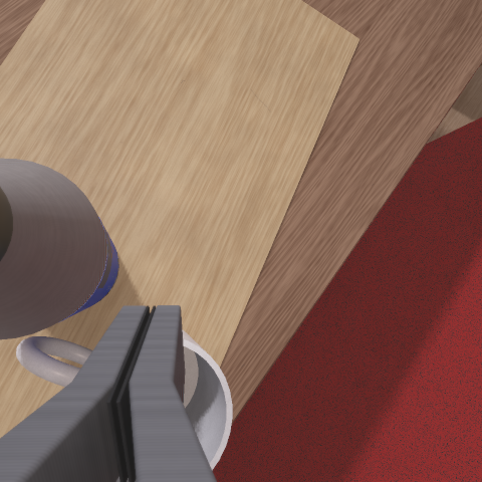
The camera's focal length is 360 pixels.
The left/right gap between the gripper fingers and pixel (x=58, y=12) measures 10.6 centimeters left.
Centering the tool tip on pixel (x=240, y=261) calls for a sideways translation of 2.8 centimeters right.
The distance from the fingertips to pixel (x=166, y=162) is 20.0 centimeters.
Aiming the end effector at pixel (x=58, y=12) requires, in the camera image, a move up.
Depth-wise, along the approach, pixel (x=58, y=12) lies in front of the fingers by 22.8 centimeters.
